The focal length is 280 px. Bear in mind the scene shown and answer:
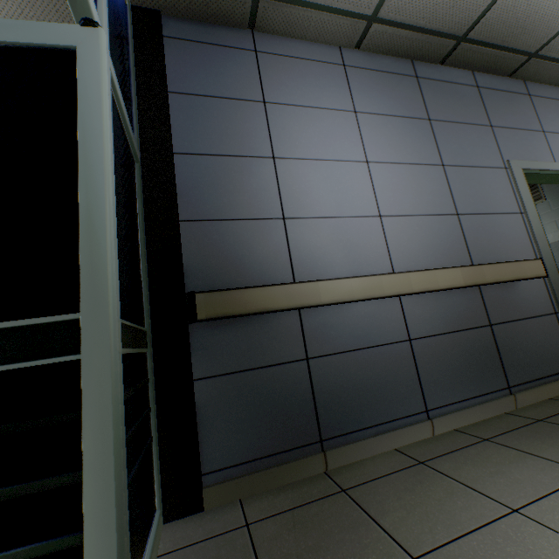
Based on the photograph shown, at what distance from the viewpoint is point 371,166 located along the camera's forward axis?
2.33 metres

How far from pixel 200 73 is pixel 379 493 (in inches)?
113

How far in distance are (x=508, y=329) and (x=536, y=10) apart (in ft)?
9.37

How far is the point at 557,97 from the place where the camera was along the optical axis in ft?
11.2

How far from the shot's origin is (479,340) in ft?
7.30

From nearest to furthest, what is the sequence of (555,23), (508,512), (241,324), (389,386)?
(508,512) < (241,324) < (389,386) < (555,23)

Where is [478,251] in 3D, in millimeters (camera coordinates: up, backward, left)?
(248, -2443, -1737)

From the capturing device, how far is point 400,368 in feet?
6.47

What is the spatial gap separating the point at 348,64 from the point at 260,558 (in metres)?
3.43

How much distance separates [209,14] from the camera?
2146 mm

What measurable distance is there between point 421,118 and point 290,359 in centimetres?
254

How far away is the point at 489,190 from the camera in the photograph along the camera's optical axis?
105 inches

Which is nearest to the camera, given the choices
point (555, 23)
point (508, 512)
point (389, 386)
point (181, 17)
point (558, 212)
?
point (508, 512)

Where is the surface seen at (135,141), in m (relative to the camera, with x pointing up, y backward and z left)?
(0.81, -1.64, 0.84)

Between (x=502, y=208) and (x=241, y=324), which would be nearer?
(x=241, y=324)

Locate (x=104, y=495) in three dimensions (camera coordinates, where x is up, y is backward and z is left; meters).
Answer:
(-0.54, -0.70, 0.44)

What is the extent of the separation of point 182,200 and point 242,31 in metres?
1.60

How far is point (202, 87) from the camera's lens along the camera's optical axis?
6.73 ft

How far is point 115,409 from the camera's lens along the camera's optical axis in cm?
75

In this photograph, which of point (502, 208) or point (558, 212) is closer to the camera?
point (502, 208)

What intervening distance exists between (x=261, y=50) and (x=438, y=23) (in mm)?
1621

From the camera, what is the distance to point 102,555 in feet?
2.22

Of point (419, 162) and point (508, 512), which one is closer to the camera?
point (508, 512)
